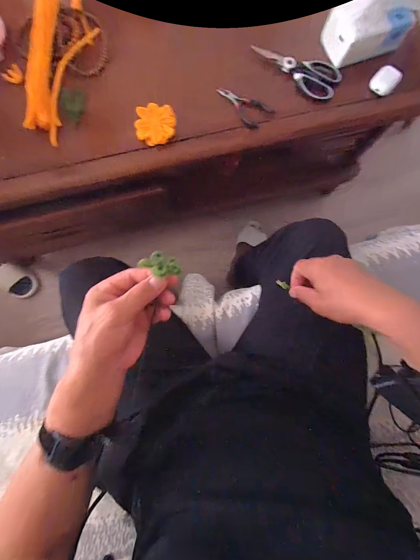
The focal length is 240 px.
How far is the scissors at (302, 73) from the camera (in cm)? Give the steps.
Edge pixels: (254, 52), (339, 72)
True span across the view ≈ 18.8 cm
Apparent span = √((339 − 254)² + (72 − 52)²) = 87 px
Distance from the camera = focal length × true span ÷ apparent span = 240 × 18.8 ÷ 87 = 51.9 cm
